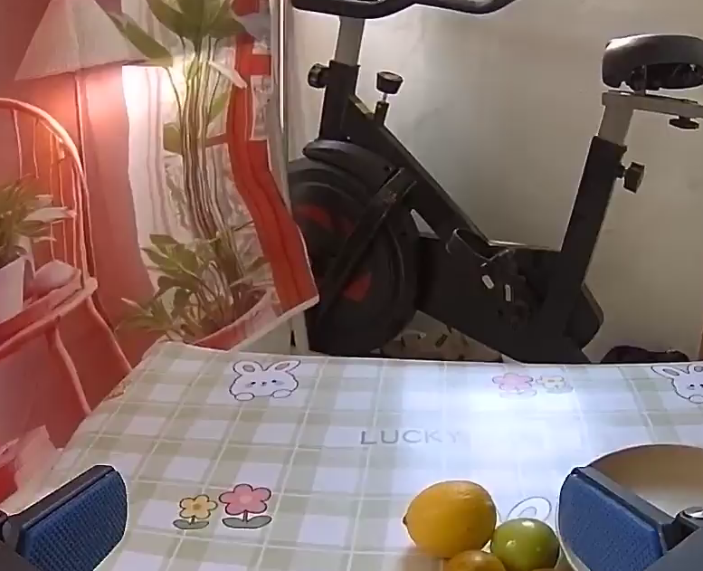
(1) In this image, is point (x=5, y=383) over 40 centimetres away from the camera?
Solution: Yes
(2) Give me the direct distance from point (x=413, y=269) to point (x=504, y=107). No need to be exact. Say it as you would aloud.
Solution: Forty-three centimetres
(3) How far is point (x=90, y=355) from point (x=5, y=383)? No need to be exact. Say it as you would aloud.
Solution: Seventeen centimetres
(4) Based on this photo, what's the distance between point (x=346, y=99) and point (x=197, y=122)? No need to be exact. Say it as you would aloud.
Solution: Thirty-two centimetres
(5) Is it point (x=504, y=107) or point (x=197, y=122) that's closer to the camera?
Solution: Point (x=197, y=122)
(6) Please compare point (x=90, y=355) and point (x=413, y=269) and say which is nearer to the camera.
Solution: Point (x=90, y=355)
